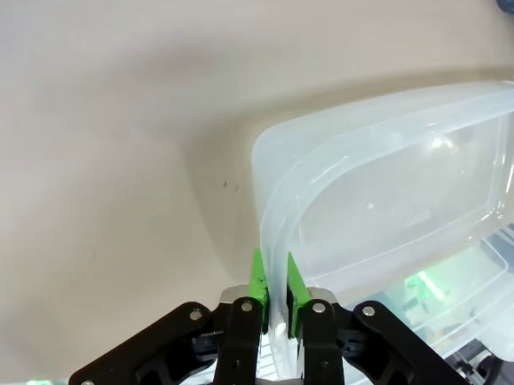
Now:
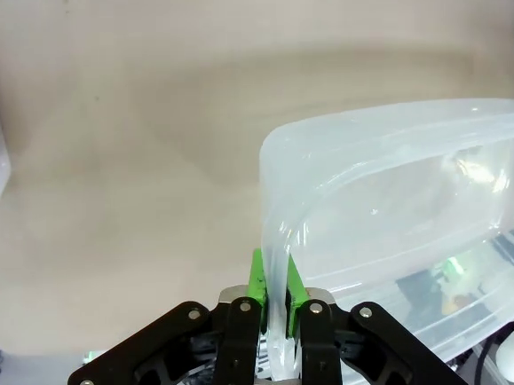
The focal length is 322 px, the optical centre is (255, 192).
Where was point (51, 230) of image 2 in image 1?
out of view
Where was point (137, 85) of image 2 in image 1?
out of view
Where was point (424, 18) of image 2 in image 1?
out of view
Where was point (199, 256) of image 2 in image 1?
out of view
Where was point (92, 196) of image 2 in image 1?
out of view
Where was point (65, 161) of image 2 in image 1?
out of view
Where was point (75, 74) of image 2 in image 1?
out of view
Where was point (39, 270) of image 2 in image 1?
out of view
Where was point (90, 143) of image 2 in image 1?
out of view
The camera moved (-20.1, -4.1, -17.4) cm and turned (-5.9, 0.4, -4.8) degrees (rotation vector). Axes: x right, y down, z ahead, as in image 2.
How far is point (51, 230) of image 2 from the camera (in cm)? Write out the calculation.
In image 1: out of view, so can't triangulate
Estimated depth ≈ 28.6 cm
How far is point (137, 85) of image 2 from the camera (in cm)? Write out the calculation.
In image 1: out of view, so can't triangulate
Estimated depth ≈ 24.3 cm
